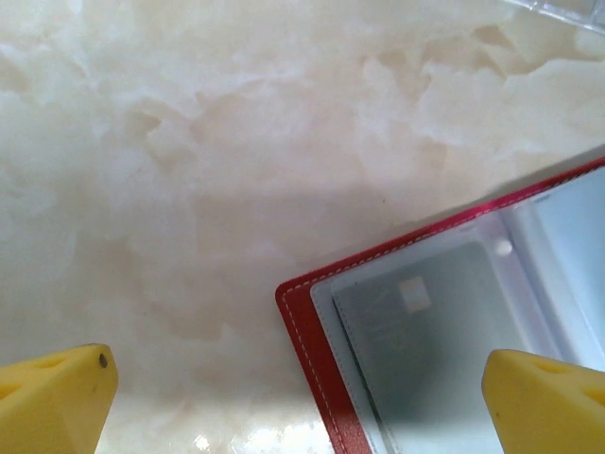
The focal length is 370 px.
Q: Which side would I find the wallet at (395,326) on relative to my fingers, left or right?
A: Right.
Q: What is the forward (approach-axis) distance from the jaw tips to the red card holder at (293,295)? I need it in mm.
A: 41 mm.
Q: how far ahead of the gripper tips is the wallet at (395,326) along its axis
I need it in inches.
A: 1.3 in.
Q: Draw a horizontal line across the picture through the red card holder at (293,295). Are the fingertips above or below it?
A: Below.
